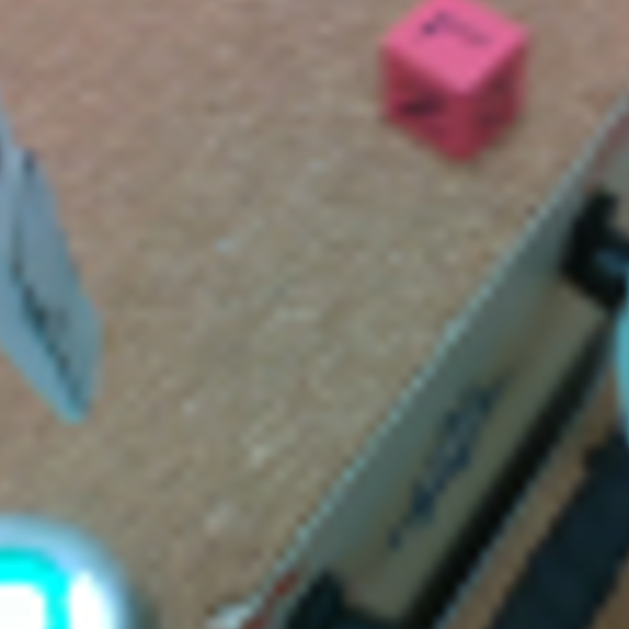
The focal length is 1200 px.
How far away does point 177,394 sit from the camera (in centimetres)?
36.0

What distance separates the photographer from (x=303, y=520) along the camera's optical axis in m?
0.337

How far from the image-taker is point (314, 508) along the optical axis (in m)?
0.340

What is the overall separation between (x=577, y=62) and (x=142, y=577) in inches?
9.41

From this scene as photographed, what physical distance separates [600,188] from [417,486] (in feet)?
0.439

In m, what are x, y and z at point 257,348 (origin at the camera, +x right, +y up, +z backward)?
(-0.017, -0.011, -0.369)

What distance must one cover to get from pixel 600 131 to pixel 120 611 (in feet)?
0.786

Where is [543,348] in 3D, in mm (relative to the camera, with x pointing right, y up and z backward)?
(100, -15, -523)

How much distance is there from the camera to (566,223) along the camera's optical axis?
440 mm

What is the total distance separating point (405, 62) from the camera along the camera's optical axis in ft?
1.278

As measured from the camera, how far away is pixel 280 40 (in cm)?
44.4

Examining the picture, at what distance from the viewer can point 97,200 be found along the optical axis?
404 mm

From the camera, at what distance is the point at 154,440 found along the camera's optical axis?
352 millimetres

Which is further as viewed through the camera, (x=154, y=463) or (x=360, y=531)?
(x=360, y=531)

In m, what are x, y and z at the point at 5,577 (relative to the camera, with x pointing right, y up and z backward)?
(-0.073, -0.063, -0.290)

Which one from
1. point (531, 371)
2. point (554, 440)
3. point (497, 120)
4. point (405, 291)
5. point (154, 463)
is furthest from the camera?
point (554, 440)

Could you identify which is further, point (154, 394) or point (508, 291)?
point (508, 291)

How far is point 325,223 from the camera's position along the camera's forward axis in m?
0.395

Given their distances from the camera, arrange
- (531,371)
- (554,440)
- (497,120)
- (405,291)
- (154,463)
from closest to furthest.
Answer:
(154,463) < (405,291) < (497,120) < (531,371) < (554,440)

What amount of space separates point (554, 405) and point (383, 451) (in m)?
0.293

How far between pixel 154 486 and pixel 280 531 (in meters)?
0.039

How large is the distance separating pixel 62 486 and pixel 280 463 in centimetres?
6.1
